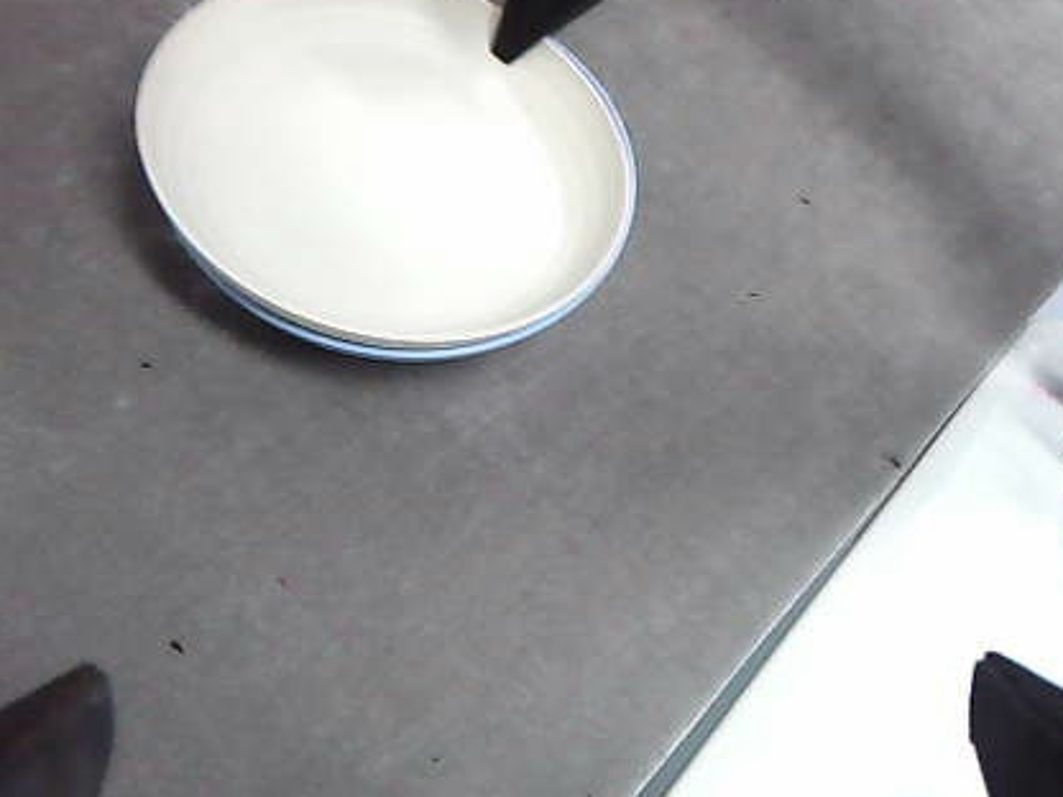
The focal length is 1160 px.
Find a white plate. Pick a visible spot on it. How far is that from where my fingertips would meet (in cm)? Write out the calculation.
Where the fingertips would meet: pixel (554, 691), depth ~ 12.3 cm
White plate: pixel (392, 187), depth ~ 53.3 cm
Ahead = object depth - fingertip depth = 53.3 - 12.3 = 41.0 cm
Right of the fingertips ~ -7.1 cm
Down from the fingertips ~ -13.3 cm
Straight-line distance = sqrt(ahead**2 + right**2 + down**2) = sqrt(41.0**2 + (-7.1)**2 + (-13.3)**2) = 43.7 cm
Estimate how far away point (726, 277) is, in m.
0.574
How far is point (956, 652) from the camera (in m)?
0.483
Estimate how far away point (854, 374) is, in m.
0.559
